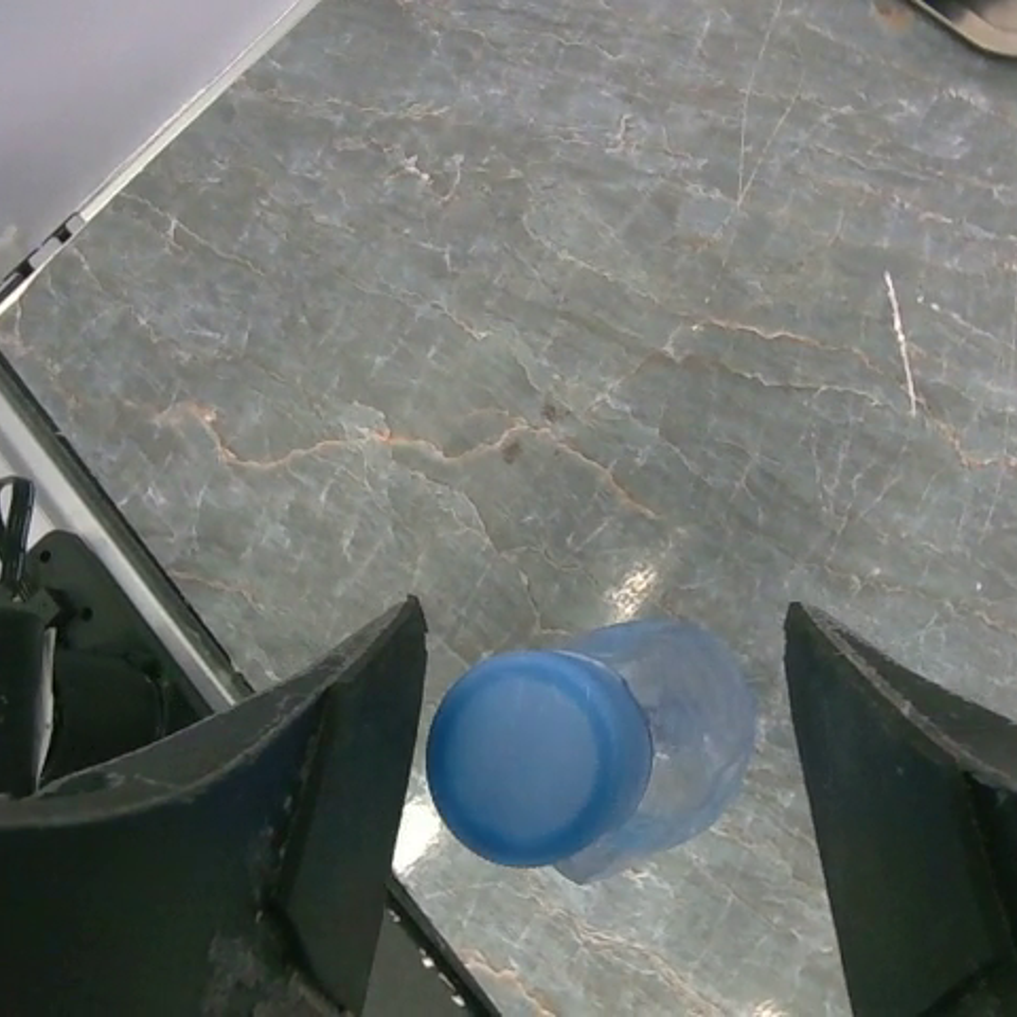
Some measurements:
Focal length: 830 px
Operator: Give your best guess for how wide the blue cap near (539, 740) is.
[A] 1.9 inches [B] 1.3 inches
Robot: [B] 1.3 inches
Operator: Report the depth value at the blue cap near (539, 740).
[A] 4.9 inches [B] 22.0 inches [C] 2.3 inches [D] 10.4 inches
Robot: [A] 4.9 inches
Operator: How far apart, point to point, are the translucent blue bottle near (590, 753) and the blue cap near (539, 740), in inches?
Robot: 0.3 inches
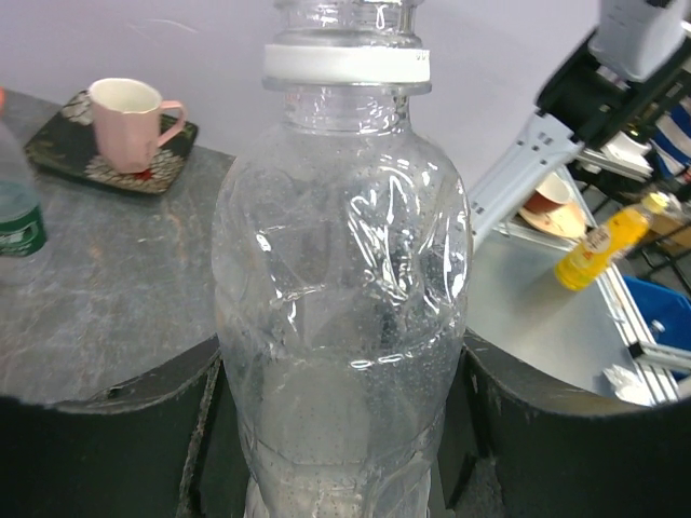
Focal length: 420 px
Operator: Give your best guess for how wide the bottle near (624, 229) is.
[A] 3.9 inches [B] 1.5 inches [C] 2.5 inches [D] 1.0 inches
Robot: [C] 2.5 inches
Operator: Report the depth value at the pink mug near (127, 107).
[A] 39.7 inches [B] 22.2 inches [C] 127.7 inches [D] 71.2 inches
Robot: [B] 22.2 inches
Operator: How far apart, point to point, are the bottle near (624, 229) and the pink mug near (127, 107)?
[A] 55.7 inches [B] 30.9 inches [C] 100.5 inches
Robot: [B] 30.9 inches
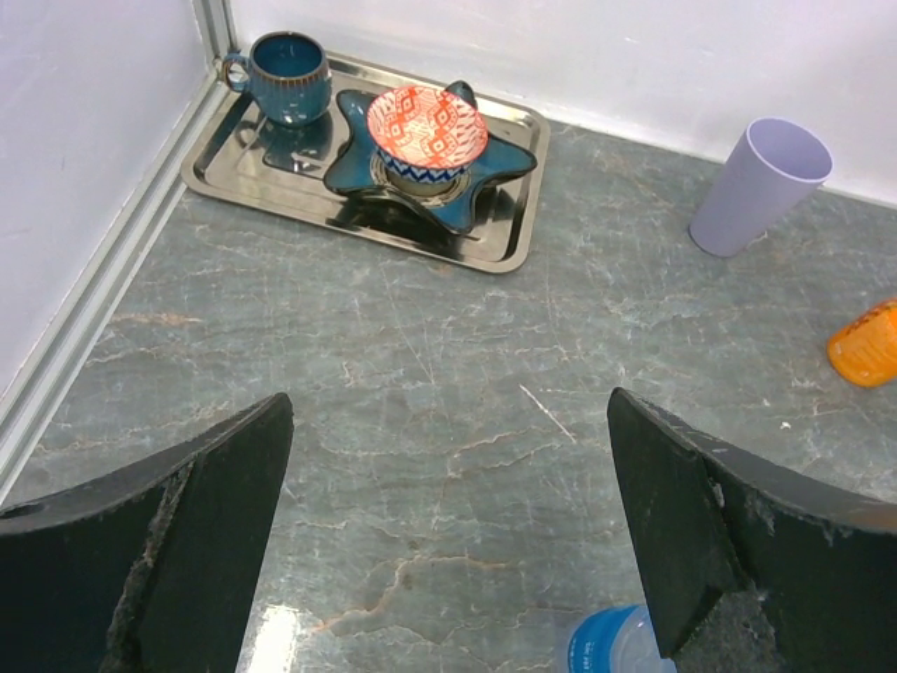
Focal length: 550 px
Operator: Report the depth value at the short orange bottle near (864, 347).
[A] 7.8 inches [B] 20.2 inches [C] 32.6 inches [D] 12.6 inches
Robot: [B] 20.2 inches
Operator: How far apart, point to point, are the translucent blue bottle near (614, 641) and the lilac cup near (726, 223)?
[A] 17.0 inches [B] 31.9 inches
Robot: [A] 17.0 inches
